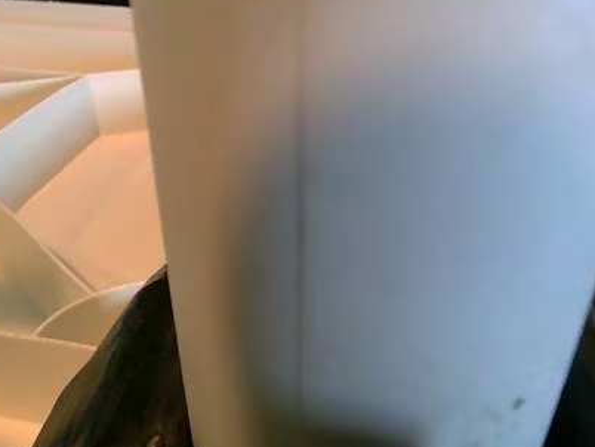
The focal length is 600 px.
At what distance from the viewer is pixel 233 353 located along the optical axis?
0.055 m

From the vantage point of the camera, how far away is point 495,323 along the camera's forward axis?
2.04 inches

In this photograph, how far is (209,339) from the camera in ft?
0.184

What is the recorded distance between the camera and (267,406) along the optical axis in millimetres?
55

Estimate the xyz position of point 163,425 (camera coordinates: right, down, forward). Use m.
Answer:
(-0.013, 0.020, 0.058)

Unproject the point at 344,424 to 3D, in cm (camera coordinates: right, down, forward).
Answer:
(0.4, 1.8, 5.4)

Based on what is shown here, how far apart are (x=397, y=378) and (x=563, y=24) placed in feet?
0.105

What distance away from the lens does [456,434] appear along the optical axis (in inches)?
2.14

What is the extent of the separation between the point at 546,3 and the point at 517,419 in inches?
1.44

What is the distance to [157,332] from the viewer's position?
0.064 m

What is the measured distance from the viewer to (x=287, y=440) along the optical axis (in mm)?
56

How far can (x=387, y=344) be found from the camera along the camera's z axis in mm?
51

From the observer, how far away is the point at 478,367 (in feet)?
0.173

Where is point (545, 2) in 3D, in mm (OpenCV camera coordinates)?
(19, -17, 46)
